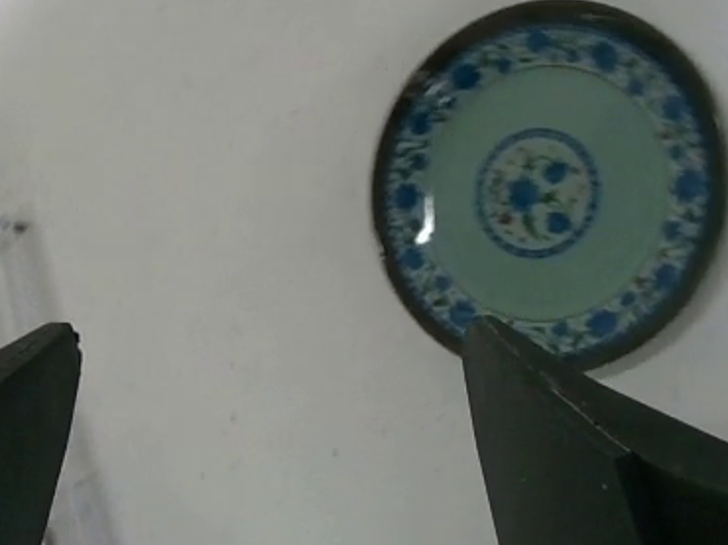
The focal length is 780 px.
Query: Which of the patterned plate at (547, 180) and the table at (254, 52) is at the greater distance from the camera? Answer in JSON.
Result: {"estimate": "table"}
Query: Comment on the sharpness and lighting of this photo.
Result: The photo is somewhat blurry and dimly lit.
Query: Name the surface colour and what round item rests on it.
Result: a plate on a white surface
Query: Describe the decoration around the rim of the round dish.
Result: blue flowers with green leaves
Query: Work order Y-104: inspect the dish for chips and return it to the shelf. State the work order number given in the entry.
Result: The work order number is Y-104.
